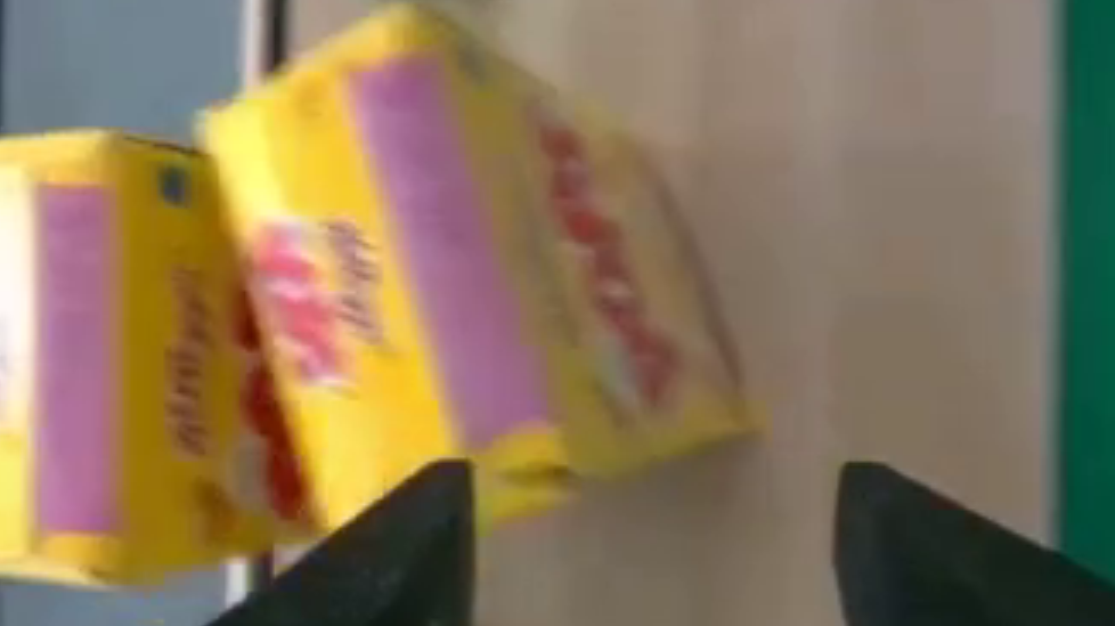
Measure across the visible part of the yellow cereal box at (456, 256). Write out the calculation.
True size ≈ 7.2 cm
Opposite edges: (368, 22), (549, 502)
Apparent size = √((549 − 368)² + (502 − 22)²) = 513 px
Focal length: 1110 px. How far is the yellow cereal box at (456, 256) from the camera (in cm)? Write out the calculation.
Distance from the camera = focal length × true size / apparent size = 1110 × 7.2 / 513 = 15.6 cm
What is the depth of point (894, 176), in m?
0.248
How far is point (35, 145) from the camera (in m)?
0.180
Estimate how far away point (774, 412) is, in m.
0.256
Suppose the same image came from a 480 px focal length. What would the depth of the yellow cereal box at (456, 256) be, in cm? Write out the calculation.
Distance from the camera = focal length × true size / apparent size = 480 × 7.2 / 513 = 6.7 cm
